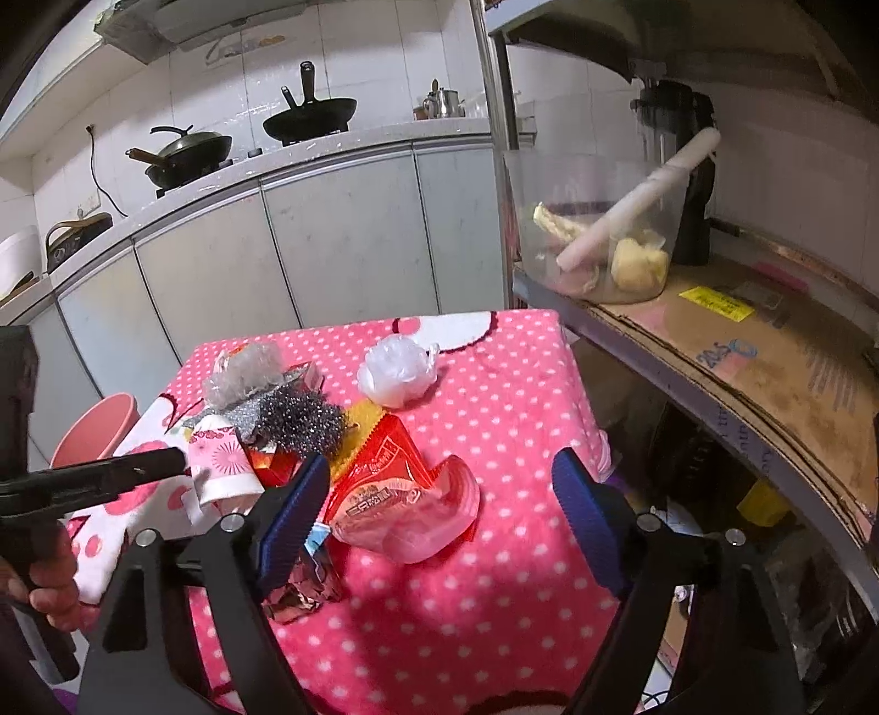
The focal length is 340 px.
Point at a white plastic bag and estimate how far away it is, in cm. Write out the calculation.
Position in the image: (395, 373)
Edges: (363, 362), (433, 382)
Apparent size = √((433 − 363)² + (382 − 362)²) = 73 px
Physical size ≈ 6.1 cm
Depth = focal length × physical size ÷ apparent size = 340 × 6.1 ÷ 73 = 28.4 cm
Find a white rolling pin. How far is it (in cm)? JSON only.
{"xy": [676, 170], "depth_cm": 24.0}
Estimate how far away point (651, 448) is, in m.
0.544
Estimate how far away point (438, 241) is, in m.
0.893
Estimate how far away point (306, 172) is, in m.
0.679
